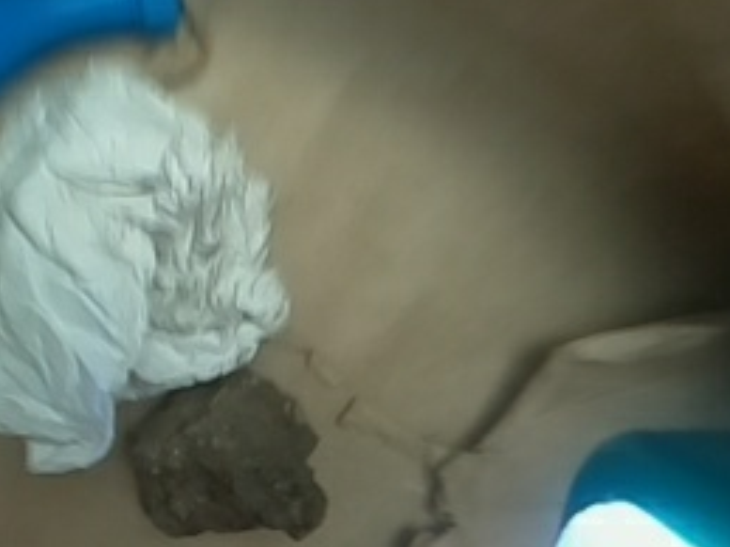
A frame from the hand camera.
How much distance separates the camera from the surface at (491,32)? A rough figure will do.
That's 20 cm.
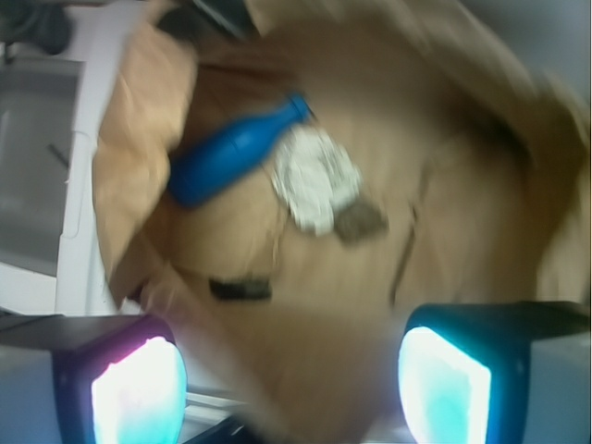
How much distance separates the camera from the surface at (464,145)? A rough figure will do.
That's 24 cm.
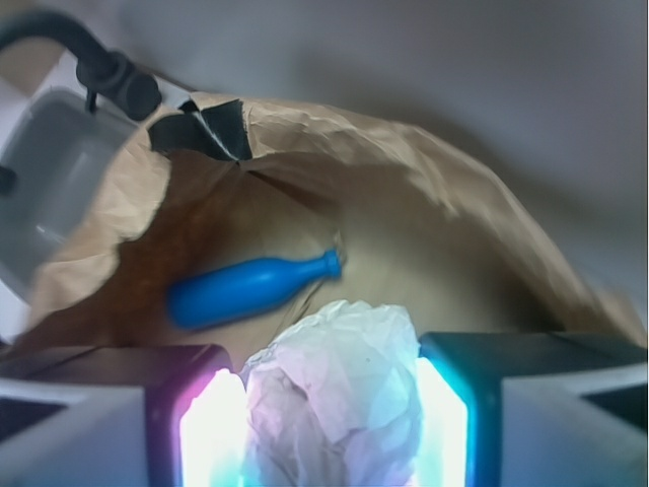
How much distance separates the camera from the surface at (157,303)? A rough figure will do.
That's 23 cm.
